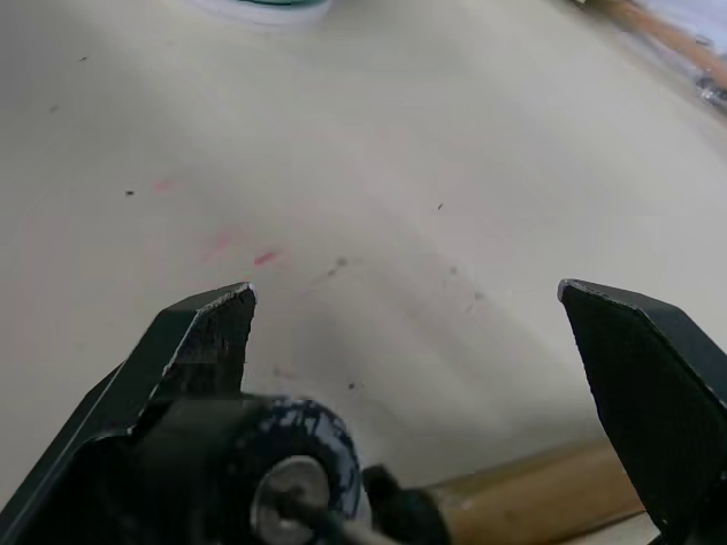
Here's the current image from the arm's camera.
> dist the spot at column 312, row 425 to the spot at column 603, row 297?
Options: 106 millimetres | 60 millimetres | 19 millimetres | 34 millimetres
60 millimetres
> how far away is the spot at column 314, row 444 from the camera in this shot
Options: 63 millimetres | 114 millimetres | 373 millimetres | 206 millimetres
63 millimetres
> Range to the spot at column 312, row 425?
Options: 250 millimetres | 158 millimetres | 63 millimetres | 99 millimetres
63 millimetres
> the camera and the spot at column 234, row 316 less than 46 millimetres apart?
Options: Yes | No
No
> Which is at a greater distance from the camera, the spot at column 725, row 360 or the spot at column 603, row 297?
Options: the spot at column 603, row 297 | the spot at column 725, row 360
the spot at column 603, row 297
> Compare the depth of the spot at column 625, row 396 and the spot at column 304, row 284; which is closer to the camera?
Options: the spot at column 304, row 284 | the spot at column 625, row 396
the spot at column 625, row 396
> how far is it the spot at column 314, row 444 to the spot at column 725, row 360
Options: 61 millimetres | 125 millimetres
61 millimetres
